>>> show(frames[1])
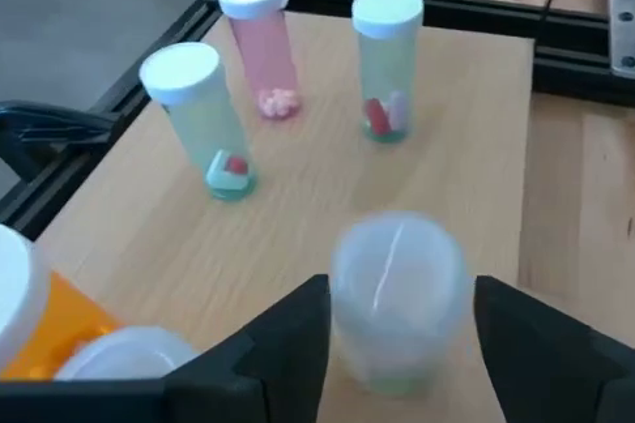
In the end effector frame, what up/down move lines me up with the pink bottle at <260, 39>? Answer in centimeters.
6.6 cm up
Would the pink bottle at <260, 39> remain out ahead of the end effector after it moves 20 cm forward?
no
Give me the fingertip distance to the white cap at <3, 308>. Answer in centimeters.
9.0 cm
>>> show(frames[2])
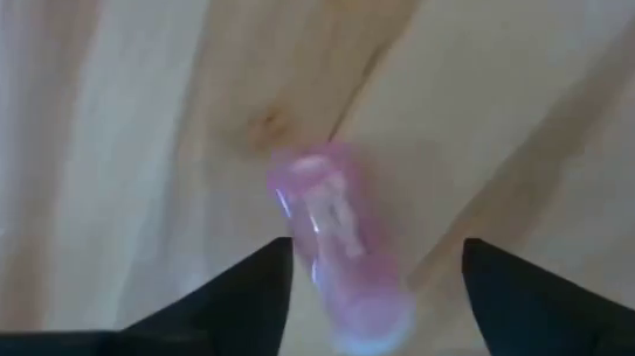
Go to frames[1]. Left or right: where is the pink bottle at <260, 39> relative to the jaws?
left
